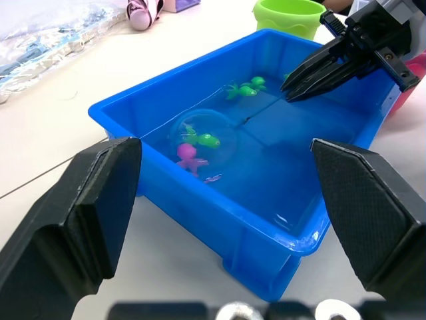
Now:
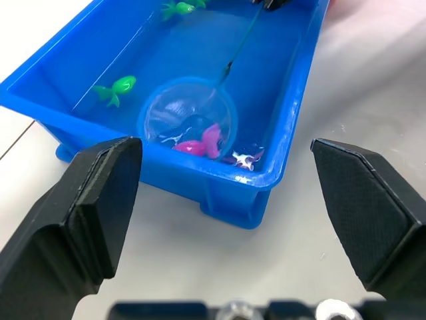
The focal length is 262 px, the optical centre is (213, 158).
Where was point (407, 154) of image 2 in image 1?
out of view
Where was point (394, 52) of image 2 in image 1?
out of view
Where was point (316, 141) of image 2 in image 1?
on the gripper
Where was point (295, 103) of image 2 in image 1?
hidden
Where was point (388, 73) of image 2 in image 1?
out of view
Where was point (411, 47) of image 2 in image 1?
out of view
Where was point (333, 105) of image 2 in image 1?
hidden
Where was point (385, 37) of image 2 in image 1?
out of view
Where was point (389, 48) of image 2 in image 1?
out of view
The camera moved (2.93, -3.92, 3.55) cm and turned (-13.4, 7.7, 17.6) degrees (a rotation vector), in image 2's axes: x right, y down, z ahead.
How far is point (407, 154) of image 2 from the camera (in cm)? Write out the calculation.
Match in image 1: out of view, so can't triangulate
Depth ≈ 24.1 cm
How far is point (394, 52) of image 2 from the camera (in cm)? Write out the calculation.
Match in image 1: out of view, so can't triangulate
Depth ≈ 30.7 cm
